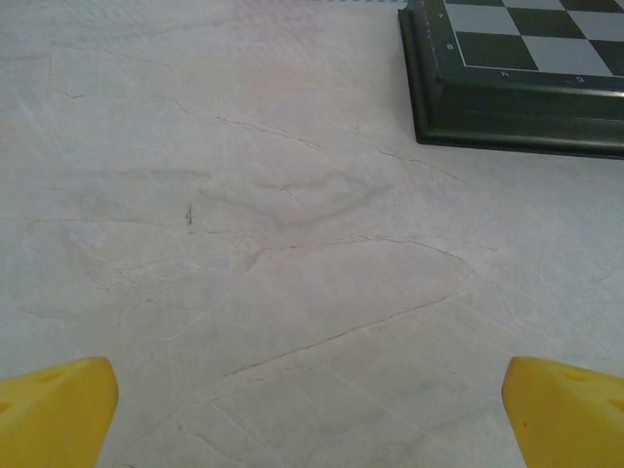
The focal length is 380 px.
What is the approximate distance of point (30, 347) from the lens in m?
0.149

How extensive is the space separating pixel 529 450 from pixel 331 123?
0.198 metres

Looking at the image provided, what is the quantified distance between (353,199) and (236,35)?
196 millimetres

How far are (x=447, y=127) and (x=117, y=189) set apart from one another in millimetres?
188

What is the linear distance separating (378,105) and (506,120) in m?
0.078

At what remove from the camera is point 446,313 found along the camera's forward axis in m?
0.163

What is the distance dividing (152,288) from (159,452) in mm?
66

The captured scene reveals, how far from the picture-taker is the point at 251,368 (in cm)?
14.7

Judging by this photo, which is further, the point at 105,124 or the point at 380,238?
the point at 105,124

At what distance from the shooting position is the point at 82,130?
23.1cm

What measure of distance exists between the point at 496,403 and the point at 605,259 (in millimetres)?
98

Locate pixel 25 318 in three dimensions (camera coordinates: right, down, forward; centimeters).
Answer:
(-11.6, 3.4, 15.6)

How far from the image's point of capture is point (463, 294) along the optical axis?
0.552 feet

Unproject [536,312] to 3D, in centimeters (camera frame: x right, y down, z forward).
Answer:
(9.9, 3.3, 16.4)

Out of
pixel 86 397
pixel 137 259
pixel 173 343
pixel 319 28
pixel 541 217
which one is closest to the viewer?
pixel 86 397

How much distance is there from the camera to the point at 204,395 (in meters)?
0.140

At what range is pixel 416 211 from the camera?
0.648ft

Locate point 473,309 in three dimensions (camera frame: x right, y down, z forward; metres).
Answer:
(0.072, 0.032, 0.164)

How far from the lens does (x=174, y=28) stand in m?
0.312

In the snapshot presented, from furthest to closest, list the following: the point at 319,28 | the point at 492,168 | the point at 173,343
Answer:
the point at 319,28 > the point at 492,168 > the point at 173,343

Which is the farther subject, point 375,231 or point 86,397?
point 375,231

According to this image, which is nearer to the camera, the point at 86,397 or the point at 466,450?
the point at 86,397

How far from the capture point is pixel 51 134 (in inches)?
8.97
